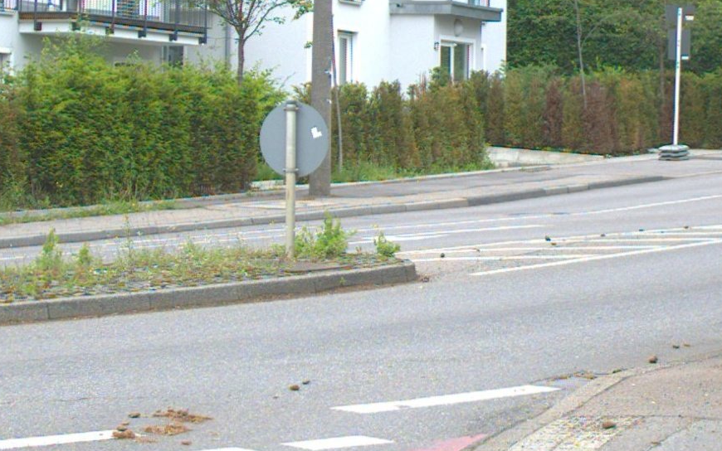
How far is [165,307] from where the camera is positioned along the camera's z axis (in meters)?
19.2

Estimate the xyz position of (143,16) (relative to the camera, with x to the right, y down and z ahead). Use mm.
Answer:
(-3829, -3643, 49833)

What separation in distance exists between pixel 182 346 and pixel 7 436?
4.35 m

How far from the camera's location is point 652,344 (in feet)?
57.0

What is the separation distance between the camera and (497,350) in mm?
16939

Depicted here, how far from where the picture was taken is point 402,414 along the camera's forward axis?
44.9ft

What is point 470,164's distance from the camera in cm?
4928

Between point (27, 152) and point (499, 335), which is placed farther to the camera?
point (27, 152)

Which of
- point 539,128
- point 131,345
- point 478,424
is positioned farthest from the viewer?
point 539,128

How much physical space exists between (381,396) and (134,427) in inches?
70.8

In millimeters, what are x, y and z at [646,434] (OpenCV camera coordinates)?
(1305, 951, 13049)

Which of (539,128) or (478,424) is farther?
(539,128)

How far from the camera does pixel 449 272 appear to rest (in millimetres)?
23693

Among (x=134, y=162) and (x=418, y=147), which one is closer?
(x=134, y=162)

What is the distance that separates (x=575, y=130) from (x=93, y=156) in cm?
2200

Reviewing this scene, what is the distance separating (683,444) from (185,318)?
22.6ft

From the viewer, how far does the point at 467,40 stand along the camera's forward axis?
63311mm

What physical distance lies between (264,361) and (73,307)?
2655 mm

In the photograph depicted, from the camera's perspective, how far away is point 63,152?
36.1 meters

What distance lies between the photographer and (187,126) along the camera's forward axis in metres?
38.5

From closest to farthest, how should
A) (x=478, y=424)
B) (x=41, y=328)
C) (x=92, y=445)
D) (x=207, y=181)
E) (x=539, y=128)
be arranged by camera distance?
1. (x=92, y=445)
2. (x=478, y=424)
3. (x=41, y=328)
4. (x=207, y=181)
5. (x=539, y=128)

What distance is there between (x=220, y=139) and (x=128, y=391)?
24.7 m

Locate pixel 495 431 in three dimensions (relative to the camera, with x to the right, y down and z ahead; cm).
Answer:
(62, 95, 1324)
